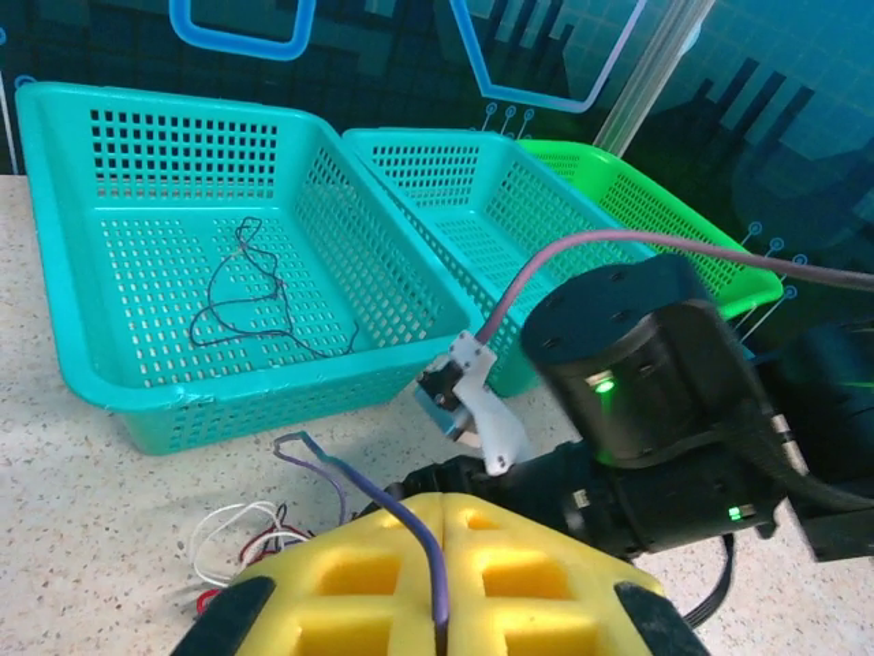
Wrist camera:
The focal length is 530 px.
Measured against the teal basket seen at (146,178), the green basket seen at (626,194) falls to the right in the image.
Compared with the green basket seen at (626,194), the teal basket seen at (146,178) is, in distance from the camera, closer.
